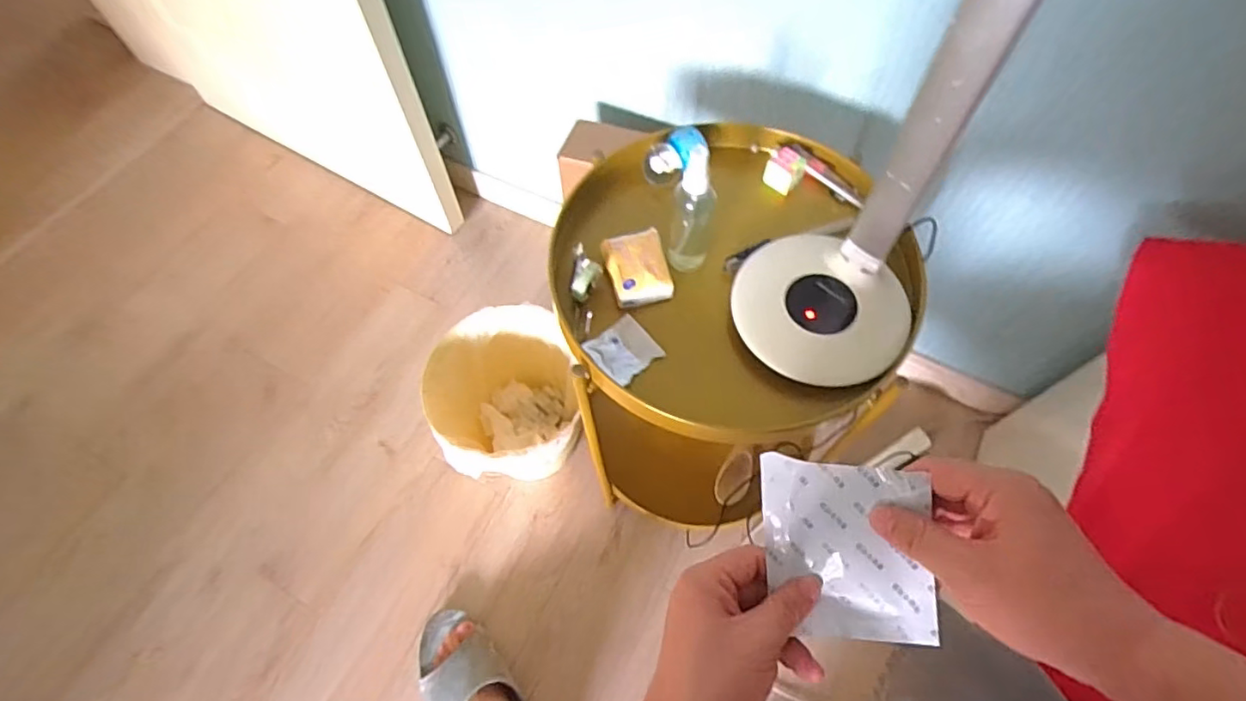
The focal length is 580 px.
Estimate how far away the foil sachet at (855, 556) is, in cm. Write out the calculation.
Endpoints: (850, 464), (850, 639)
Real size ≈ 10.9 cm
Size in pixels = 639 − 464 = 175 px
Distance = focal length × real size / size in pixels = 580 × 10.9 / 175 = 36.1 cm
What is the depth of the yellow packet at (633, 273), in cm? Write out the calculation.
Endpoints: (627, 234), (647, 304)
Real size ≈ 7.4 cm
Size in pixels = √((647 − 627)² + (304 − 234)²) = 73 px
Distance = focal length × real size / size in pixels = 580 × 7.4 / 73 = 58.8 cm
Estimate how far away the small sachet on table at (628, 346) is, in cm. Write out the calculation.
Endpoints: (599, 368), (646, 330)
Real size ≈ 5.8 cm
Size in pixels = √((646 − 599)² + (368 − 330)²) = 60 px
Distance = focal length × real size / size in pixels = 580 × 5.8 / 60 = 56.1 cm
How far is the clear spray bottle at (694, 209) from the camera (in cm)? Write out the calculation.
Endpoints: (703, 146), (683, 272)
Real size ≈ 12.0 cm
Size in pixels = √((703 − 683)² + (272 − 146)²) = 128 px
Distance = focal length × real size / size in pixels = 580 × 12.0 / 128 = 54.4 cm
